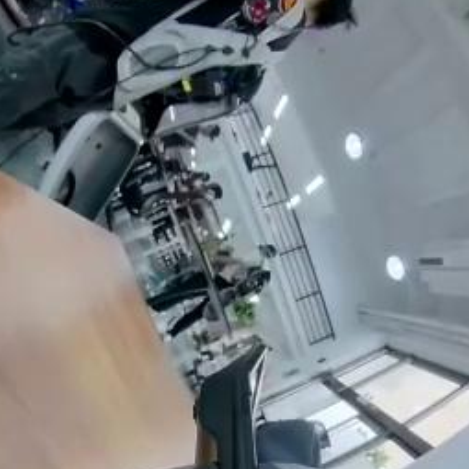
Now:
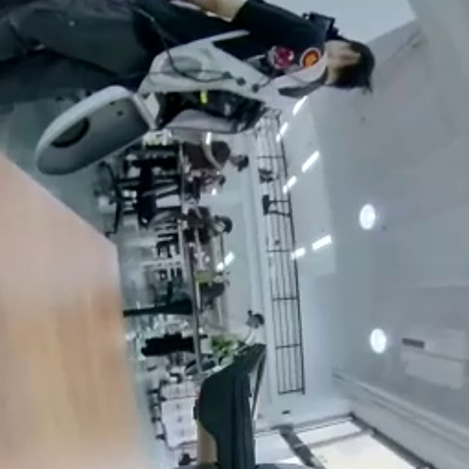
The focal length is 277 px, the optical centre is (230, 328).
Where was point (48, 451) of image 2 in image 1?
[120, 438]
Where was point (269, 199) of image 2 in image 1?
[250, 155]
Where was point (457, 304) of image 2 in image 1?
[465, 213]
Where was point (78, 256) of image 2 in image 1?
[90, 253]
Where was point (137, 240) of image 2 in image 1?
[133, 232]
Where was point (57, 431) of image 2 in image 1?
[122, 418]
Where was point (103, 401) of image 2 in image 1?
[153, 384]
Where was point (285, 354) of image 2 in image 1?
[307, 303]
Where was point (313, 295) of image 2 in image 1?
[320, 239]
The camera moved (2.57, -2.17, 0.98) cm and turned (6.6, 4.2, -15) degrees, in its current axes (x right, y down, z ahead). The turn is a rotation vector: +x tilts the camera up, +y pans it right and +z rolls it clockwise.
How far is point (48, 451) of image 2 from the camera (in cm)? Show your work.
In image 1: (120, 438)
Lens distortion: too large to triangulate
Depth by eye ≈ 31.3 cm
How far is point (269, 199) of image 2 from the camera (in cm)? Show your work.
In image 1: (250, 155)
Lens distortion: too large to triangulate
Depth by eye ≈ 632.0 cm
